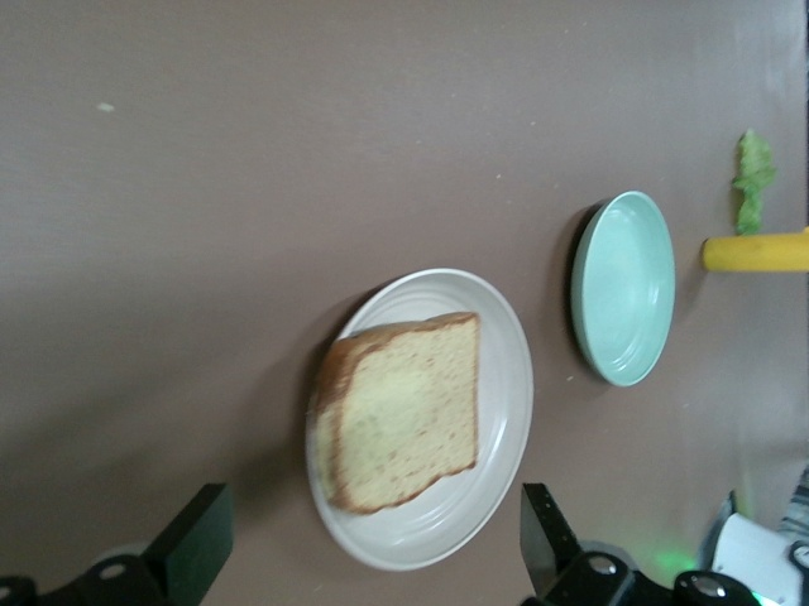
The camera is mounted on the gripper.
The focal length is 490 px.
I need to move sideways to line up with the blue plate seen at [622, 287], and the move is 9.6 in to the right.
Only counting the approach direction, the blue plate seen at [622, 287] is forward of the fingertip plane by 14.7 in.
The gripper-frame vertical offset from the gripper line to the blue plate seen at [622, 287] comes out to 2.1 in up.
